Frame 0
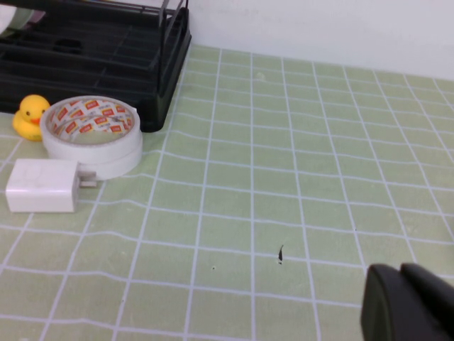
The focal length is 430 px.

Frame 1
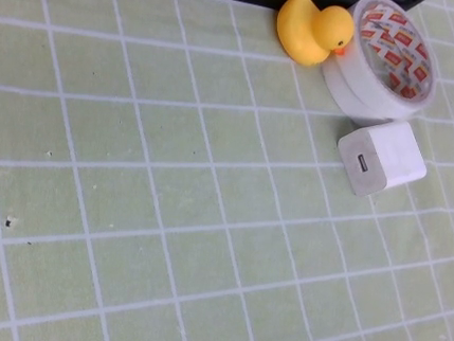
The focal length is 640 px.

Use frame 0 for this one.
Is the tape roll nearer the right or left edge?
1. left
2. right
1
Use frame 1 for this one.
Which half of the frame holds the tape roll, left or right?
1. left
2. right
2
